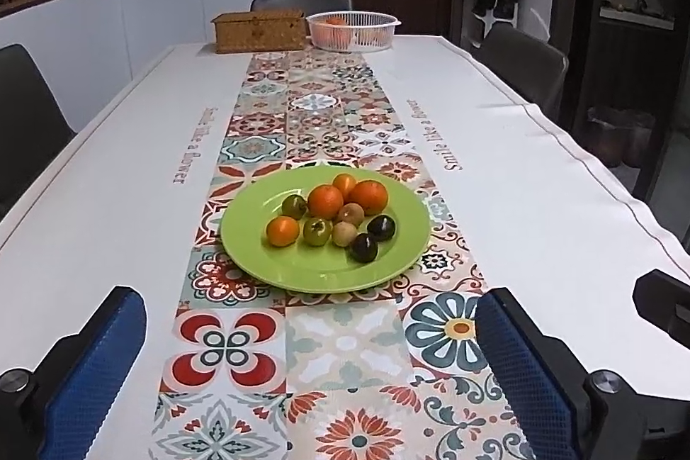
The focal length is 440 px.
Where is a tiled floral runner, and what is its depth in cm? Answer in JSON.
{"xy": [341, 456], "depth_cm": 24.7}
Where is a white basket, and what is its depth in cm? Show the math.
Location: (348, 30)
Opposite edges: (309, 31), (393, 31)
Size in pixels = 393 - 309 = 84 px
Physical size ≈ 23.2 cm
Depth = focal length · physical size / size in pixels = 440 · 23.2 / 84 = 121.5 cm
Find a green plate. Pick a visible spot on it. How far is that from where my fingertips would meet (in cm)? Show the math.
Where the fingertips would meet: pixel (309, 284), depth ≈ 13.1 cm
Green plate: pixel (309, 270), depth ≈ 40.1 cm
Ahead = object depth - fingertip depth = 40.1 - 13.1 = 27.0 cm
Right of the fingertips ≈ -0.1 cm
Down from the fingertips ≈ 5.8 cm
Total distance = √(ahead² + right² + down²) = √(27.0² + (-0.1)² + 5.8²) = 27.6 cm
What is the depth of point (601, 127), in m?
1.88
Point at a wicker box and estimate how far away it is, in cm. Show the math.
Location: (266, 30)
Opposite edges: (215, 33), (305, 28)
Size in pixels = √((305 - 215)² + (33 - 28)²) = 90 px
Physical size ≈ 25.1 cm
Depth = focal length · physical size / size in pixels = 440 · 25.1 / 90 = 122.7 cm
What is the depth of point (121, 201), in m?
0.53
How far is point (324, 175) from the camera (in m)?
0.54
